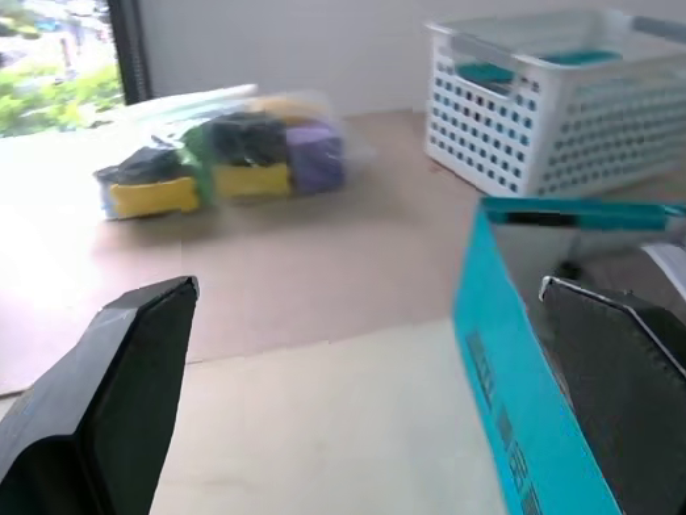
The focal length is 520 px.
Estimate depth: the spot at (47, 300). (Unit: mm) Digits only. 345
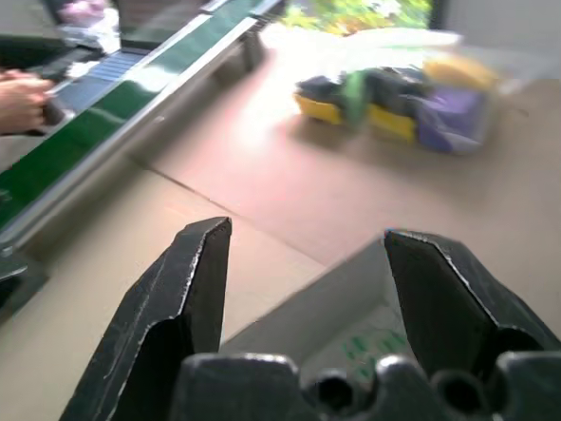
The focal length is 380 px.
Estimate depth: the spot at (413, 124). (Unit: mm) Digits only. 425
